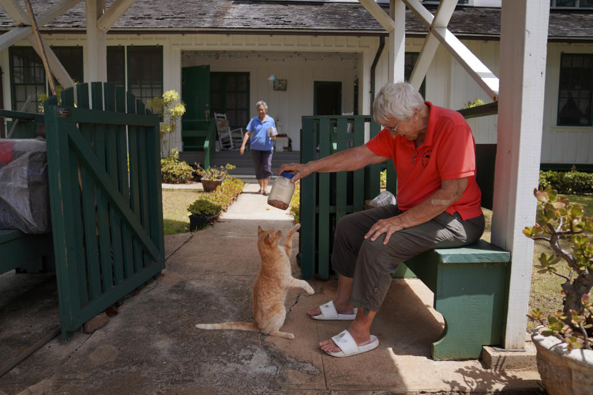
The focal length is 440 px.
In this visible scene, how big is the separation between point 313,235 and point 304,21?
8.91m

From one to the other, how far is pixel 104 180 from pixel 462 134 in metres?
2.40

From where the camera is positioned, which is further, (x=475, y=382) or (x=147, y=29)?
(x=147, y=29)

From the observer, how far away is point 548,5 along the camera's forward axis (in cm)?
234

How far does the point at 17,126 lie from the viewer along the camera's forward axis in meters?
4.12

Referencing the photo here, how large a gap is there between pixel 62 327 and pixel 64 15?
460 inches

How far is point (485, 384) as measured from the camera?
7.87 feet

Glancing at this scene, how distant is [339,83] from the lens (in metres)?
15.7

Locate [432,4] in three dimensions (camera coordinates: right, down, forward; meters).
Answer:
(4.03, -5.73, 12.97)

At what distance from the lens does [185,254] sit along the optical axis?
4.77m

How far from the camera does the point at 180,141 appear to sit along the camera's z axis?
41.8 ft

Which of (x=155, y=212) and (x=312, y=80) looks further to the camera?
(x=312, y=80)

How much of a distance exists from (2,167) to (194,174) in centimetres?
873

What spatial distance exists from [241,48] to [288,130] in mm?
4120

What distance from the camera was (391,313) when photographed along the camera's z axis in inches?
132

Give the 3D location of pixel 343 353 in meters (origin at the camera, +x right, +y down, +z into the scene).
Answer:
(0.29, 0.96, 2.68)

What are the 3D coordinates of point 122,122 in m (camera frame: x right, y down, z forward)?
(-1.35, -0.59, 3.39)

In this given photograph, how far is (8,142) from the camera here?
313 centimetres

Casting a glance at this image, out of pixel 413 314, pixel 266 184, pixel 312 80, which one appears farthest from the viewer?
pixel 312 80

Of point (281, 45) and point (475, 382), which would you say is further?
point (281, 45)

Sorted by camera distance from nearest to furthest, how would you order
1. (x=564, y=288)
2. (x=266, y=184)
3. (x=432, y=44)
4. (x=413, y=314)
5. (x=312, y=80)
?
(x=564, y=288) → (x=413, y=314) → (x=432, y=44) → (x=266, y=184) → (x=312, y=80)

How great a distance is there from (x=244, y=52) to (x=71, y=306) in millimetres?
13180

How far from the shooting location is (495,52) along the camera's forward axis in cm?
1219
